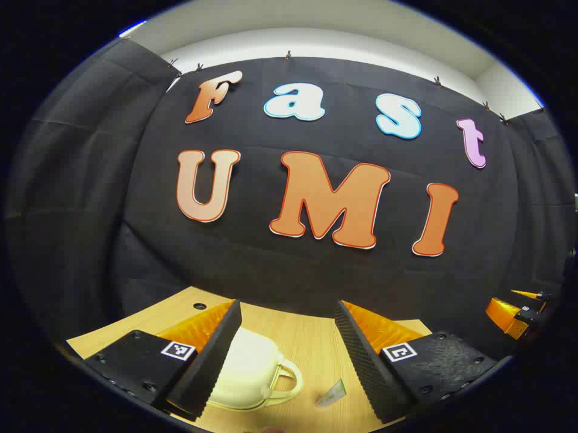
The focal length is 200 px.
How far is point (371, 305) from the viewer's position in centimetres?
65.1

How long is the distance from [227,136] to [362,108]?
52.4 cm

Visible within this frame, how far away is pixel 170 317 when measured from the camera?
519 millimetres

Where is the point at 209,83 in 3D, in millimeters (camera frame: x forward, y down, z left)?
(646, -719, 378)

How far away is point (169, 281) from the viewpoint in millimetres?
760

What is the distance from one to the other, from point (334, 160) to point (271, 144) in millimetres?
229

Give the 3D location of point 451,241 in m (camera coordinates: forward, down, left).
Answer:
(0.566, 0.110, -0.658)

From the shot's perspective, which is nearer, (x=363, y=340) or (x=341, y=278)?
(x=363, y=340)

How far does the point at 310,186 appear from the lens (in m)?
0.628

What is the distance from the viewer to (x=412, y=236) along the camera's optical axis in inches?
23.56

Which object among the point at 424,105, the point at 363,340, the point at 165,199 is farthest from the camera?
the point at 165,199

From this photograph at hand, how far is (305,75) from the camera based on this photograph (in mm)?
592

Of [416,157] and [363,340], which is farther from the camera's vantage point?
[416,157]

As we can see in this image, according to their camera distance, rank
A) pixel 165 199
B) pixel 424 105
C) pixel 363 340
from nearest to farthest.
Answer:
pixel 363 340 → pixel 424 105 → pixel 165 199

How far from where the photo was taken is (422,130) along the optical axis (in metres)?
0.524

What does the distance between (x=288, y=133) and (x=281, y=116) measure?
0.297 feet

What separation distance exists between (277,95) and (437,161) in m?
0.679

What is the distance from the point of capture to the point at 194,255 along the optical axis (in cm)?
72.8

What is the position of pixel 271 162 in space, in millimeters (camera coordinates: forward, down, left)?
(642, -212, 59)

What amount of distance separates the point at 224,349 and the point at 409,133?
79.8 cm

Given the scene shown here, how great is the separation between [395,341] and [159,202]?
3.011 feet

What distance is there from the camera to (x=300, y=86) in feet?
1.973

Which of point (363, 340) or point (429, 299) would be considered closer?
point (363, 340)
